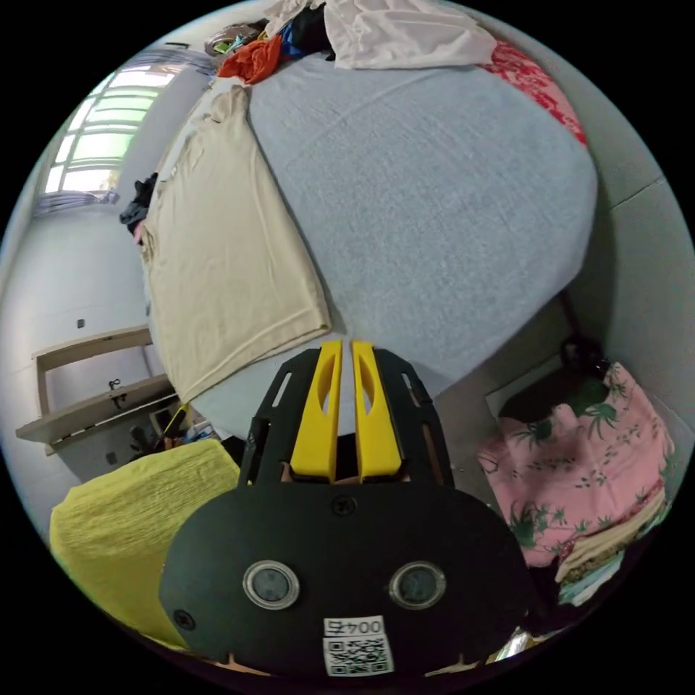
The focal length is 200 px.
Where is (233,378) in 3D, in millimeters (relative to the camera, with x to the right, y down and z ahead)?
(-224, 46, 348)

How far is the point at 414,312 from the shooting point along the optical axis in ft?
0.636

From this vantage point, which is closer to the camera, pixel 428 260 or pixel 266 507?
pixel 266 507

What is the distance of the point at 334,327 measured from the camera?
0.771ft

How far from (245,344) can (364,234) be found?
0.812ft

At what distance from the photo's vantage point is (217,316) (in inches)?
12.98

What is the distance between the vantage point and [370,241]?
0.195 metres

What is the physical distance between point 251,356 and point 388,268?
0.809 feet

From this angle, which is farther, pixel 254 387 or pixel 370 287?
pixel 254 387

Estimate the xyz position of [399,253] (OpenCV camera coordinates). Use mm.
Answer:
(50, -102, 186)

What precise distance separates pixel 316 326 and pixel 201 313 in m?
0.305

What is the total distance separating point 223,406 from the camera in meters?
0.395

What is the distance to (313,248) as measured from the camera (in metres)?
0.225

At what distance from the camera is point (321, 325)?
23.6cm

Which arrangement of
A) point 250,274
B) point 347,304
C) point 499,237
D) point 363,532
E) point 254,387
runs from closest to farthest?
point 363,532
point 499,237
point 347,304
point 250,274
point 254,387

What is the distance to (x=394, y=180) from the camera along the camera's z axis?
167 mm

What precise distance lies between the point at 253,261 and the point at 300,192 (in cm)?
12.1

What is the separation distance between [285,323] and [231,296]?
0.135m

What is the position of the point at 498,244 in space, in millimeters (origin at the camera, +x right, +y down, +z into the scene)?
(141, -104, 143)

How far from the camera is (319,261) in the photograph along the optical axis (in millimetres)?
225

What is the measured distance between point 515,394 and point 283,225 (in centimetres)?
129.4

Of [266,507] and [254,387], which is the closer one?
[266,507]

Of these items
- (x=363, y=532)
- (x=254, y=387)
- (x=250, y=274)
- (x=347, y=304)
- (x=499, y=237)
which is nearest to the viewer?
(x=363, y=532)
